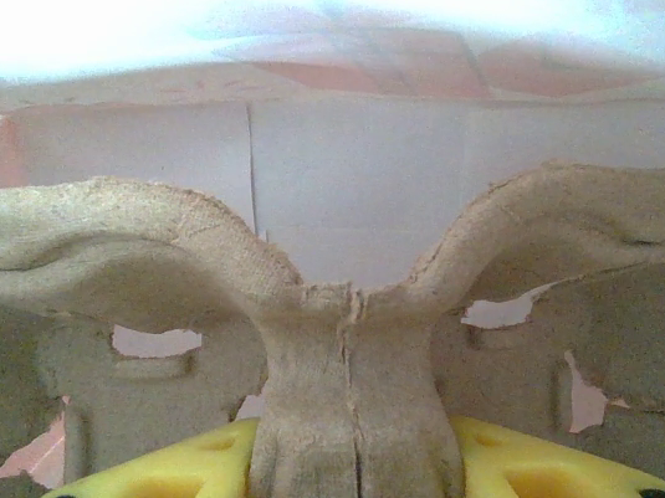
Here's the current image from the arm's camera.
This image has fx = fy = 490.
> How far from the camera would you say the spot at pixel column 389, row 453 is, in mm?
70
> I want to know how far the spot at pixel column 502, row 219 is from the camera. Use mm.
76
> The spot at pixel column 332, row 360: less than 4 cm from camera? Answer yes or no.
no
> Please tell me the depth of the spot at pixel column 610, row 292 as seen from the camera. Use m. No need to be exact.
0.11
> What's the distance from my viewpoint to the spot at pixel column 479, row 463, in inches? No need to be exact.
3
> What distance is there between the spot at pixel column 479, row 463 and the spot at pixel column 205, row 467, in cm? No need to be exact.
4
